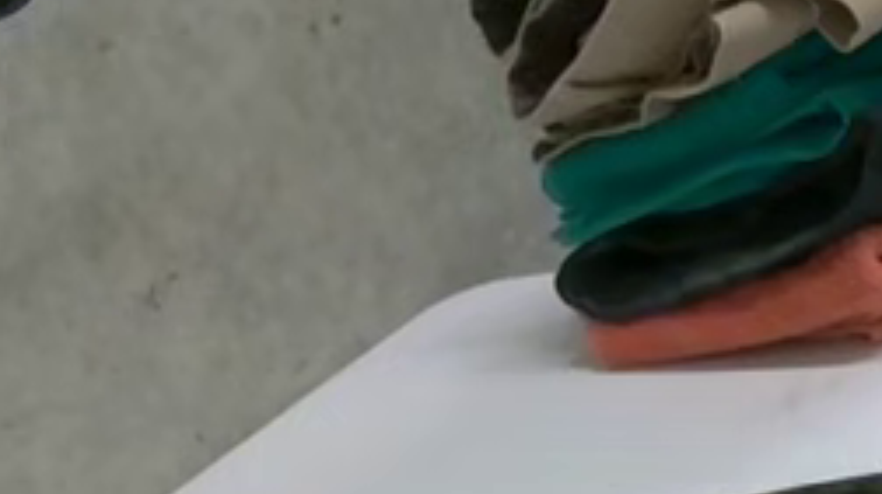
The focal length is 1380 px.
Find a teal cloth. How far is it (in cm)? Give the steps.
Location: (785, 113)
Edge pixels: (764, 63), (809, 158)
Span in the image = √((809 - 764)² + (158 - 63)²) = 105 px
True span ≈ 4.4 cm
Distance = focal length · true span / span in the image = 1380 · 4.4 / 105 = 57.8 cm
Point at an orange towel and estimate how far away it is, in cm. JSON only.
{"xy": [880, 282], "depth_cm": 56.9}
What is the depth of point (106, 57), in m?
0.803
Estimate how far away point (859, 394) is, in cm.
56.8
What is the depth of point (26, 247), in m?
0.751
